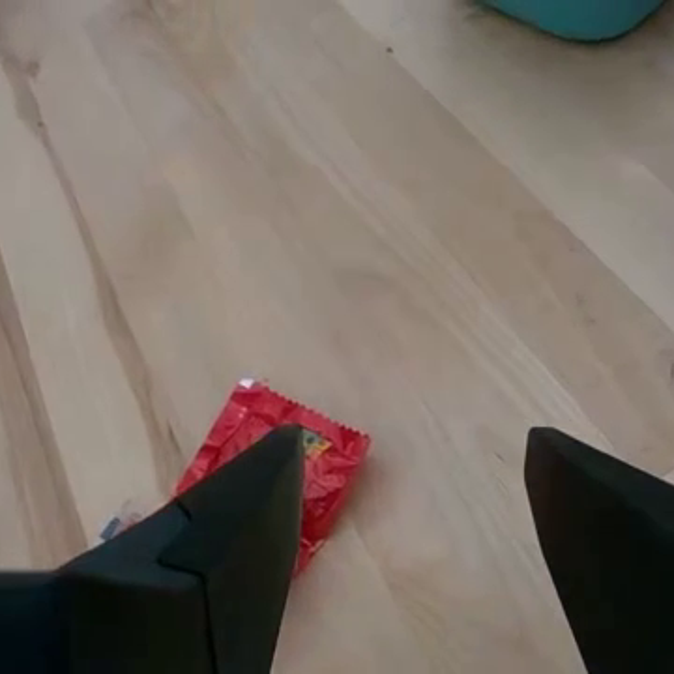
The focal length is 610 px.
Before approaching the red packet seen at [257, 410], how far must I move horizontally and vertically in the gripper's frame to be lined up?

To center the red packet seen at [257, 410] on the tool axis, the gripper moves 5.2 cm left and 5.3 cm down.

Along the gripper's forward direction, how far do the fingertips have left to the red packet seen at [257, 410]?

Counting only the direction the gripper points, the red packet seen at [257, 410] is ahead of the jaw tips by 11.7 cm.

